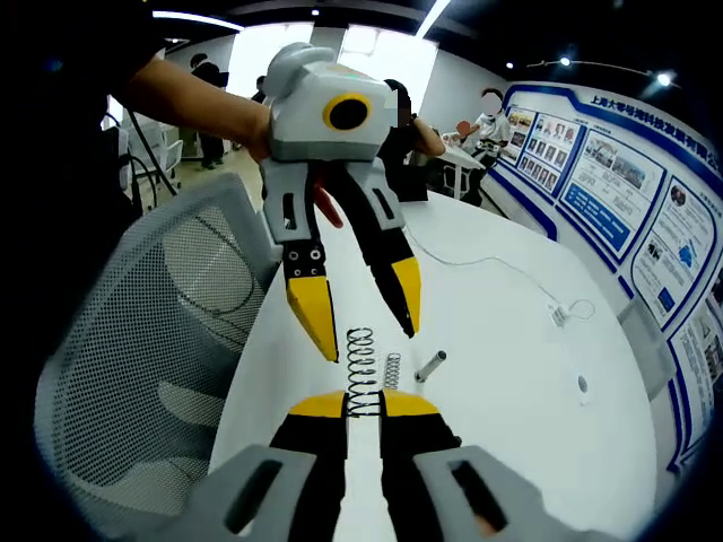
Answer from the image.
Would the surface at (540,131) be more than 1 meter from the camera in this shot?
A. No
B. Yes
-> B.
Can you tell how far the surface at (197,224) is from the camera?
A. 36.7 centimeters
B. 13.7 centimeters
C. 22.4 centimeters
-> C.
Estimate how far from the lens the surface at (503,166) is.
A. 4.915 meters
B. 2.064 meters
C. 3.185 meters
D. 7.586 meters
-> C.
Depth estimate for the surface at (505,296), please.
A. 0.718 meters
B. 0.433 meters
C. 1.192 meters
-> B.
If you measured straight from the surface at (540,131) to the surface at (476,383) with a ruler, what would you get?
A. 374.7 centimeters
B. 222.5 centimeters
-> A.
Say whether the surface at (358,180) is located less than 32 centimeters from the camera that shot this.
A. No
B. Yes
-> B.
